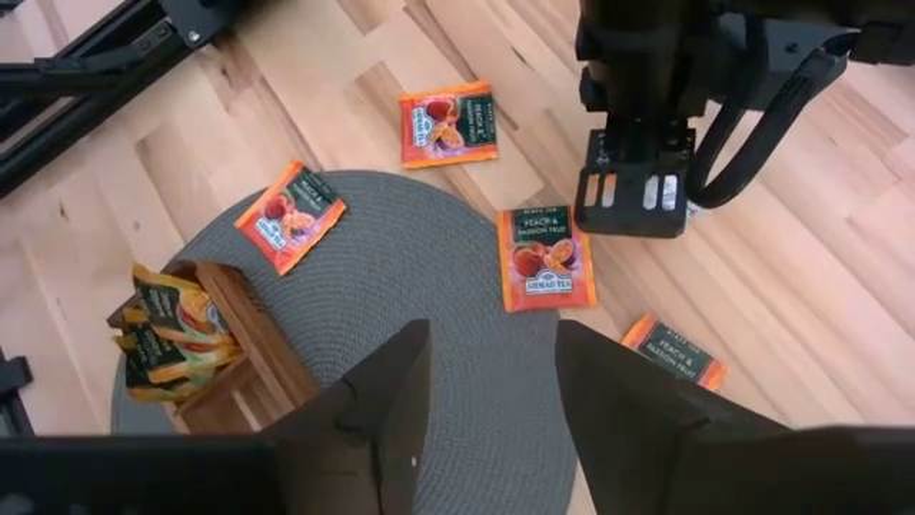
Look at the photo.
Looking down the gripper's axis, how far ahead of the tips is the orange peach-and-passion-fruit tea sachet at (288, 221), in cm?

26.7

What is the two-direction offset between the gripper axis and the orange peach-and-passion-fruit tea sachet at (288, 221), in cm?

left: 14.6; down: 4.7

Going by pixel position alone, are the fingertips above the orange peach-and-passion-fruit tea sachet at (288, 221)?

no

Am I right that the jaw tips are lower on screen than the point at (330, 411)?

no

